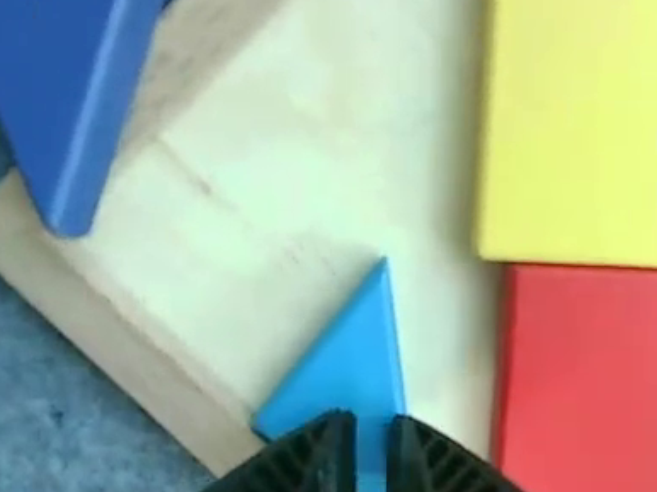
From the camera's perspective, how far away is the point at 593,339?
11.5 cm

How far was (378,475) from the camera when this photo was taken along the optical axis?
4.80 inches

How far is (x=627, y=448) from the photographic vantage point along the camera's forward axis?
0.118m

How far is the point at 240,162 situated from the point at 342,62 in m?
0.022

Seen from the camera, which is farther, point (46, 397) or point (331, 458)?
point (46, 397)

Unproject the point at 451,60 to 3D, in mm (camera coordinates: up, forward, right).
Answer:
(29, 120, 19)

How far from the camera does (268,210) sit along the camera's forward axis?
0.411 feet

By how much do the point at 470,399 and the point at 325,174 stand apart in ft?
0.147

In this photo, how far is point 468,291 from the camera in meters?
0.125

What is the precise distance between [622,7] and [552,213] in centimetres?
3.0

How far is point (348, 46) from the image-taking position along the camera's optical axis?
121 mm

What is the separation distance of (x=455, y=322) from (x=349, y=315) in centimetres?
1.9

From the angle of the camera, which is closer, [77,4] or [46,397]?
[77,4]

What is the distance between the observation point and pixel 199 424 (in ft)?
0.409

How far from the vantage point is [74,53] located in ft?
0.351

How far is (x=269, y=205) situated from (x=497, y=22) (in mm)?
45

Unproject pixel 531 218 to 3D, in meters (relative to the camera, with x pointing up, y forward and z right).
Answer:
(0.004, 0.113, 0.030)

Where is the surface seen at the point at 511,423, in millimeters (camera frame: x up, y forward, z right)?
(-28, 118, 29)

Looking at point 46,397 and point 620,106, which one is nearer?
point 620,106

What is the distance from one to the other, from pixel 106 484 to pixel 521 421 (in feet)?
0.239

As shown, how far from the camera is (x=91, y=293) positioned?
0.122m
